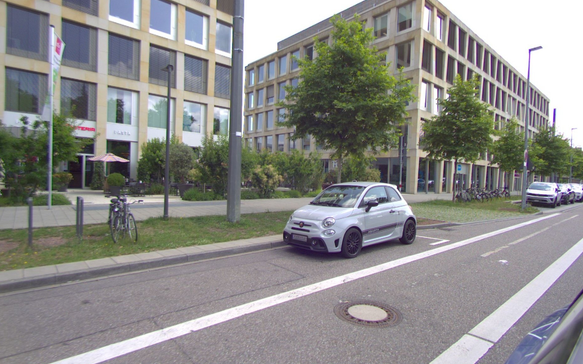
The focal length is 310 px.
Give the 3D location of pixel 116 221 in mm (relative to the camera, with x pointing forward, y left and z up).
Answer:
(7256, 4097, -897)

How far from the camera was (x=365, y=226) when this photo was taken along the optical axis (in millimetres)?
6535

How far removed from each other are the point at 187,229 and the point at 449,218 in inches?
395

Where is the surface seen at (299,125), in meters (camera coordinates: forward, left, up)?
(13.04, -0.34, 2.27)

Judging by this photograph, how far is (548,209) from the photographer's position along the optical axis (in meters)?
17.9

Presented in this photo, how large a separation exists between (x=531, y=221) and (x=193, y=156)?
52.2 ft

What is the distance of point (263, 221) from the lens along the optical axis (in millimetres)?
10535

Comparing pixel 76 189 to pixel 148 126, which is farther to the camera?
pixel 148 126

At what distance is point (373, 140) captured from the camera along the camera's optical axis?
39.2 ft

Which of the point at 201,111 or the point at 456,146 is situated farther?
the point at 201,111

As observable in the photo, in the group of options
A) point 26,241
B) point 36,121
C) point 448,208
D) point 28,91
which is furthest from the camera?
point 28,91

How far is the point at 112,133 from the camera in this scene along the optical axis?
22.5 m

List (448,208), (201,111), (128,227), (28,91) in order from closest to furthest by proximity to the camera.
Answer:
(128,227) < (448,208) < (28,91) < (201,111)

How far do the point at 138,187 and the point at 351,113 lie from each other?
15.2 metres

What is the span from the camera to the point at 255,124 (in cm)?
5047

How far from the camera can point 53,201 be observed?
462 inches

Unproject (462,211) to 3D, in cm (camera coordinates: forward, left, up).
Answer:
(1534, -829, -139)

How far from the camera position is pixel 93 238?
7.06m

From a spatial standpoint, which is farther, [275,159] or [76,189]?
[275,159]

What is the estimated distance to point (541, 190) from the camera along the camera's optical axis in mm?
20708

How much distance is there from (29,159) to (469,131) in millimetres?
22420

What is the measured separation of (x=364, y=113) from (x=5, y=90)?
70.6ft

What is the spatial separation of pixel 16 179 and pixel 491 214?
19.6 meters
